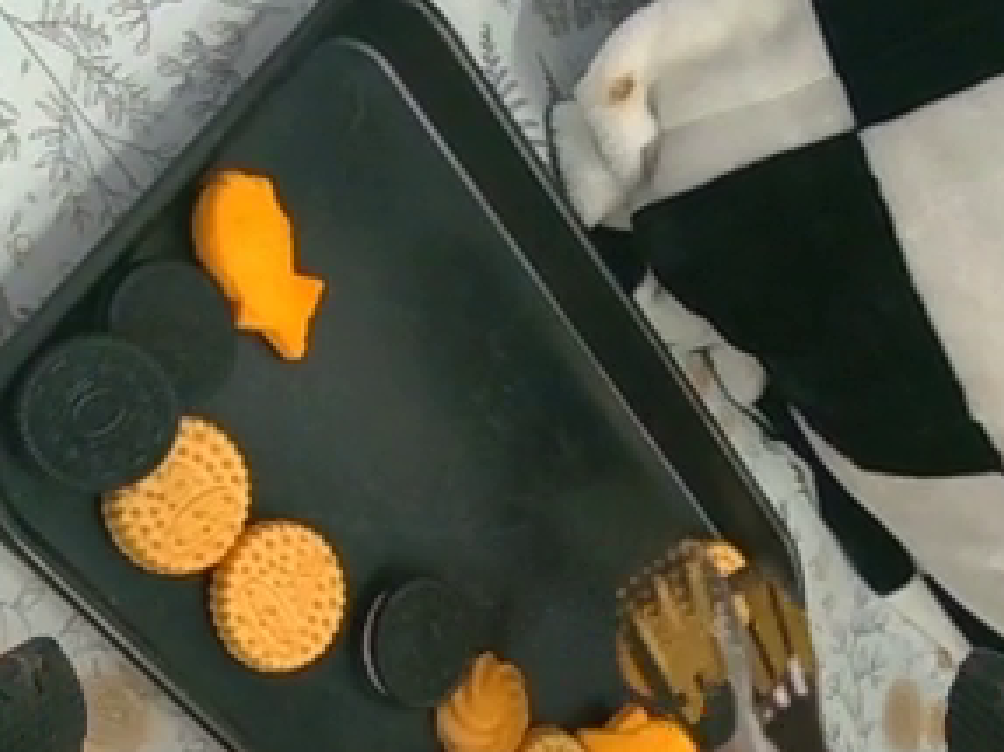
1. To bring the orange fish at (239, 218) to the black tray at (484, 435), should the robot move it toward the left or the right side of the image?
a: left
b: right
b
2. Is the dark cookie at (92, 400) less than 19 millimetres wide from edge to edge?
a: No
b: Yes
a
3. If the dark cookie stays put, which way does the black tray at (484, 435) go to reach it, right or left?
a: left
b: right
a
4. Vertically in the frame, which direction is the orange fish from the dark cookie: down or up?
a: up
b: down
a
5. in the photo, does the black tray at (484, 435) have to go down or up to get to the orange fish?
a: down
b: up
b
